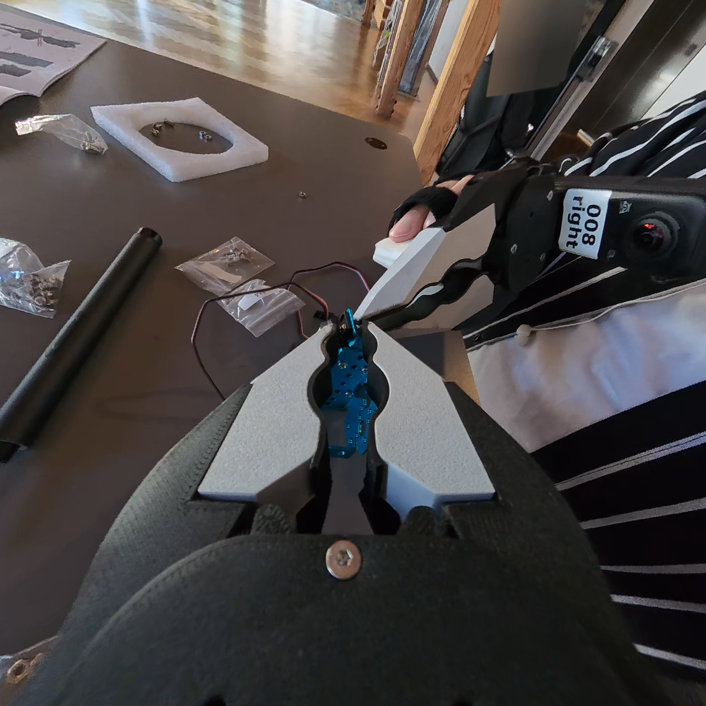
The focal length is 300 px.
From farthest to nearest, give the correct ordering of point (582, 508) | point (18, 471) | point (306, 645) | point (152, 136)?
point (152, 136) → point (582, 508) → point (18, 471) → point (306, 645)

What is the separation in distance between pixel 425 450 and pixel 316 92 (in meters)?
4.575

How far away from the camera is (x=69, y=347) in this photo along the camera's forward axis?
0.502 ft

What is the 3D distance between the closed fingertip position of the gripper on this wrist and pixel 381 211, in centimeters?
24.1

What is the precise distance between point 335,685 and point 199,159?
0.361m

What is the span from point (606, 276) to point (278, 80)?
4420 millimetres

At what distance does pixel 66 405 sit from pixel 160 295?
0.084 meters

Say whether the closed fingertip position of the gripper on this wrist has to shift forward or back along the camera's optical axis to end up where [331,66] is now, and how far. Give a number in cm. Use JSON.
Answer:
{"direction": "forward", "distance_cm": 396.8}

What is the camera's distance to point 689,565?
0.186 metres

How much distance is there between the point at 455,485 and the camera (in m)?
0.065

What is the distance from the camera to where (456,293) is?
0.181 m

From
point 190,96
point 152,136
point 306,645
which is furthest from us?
point 190,96

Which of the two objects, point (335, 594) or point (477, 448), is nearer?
point (335, 594)

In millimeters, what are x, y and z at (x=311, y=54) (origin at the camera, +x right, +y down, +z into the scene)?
(-582, -4204, 4168)

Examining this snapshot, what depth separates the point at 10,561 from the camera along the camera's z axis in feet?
0.377

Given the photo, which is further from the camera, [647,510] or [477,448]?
[647,510]

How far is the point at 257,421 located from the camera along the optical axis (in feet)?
0.268

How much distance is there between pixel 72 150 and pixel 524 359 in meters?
0.447

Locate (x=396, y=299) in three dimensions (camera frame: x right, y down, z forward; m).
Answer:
(0.023, -0.028, 0.154)

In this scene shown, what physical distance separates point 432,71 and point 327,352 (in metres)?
6.789

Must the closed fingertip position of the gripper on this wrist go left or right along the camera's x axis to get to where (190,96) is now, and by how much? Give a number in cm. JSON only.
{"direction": "left", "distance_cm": 20.6}

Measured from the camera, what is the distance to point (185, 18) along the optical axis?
11.925ft

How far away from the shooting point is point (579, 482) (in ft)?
0.764

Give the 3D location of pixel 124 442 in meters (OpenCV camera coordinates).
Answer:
(-0.113, 0.045, 0.147)

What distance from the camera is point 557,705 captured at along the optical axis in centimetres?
3.7

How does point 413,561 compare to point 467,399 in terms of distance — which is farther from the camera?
point 467,399

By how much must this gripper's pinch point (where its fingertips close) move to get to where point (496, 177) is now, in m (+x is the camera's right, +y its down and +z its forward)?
(0.078, -0.081, 0.007)
